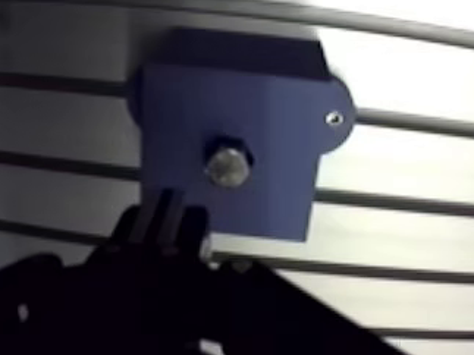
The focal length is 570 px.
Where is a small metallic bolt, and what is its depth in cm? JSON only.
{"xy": [229, 166], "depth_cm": 22.1}
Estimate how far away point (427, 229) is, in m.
0.33
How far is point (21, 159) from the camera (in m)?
0.32
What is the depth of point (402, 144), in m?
0.30
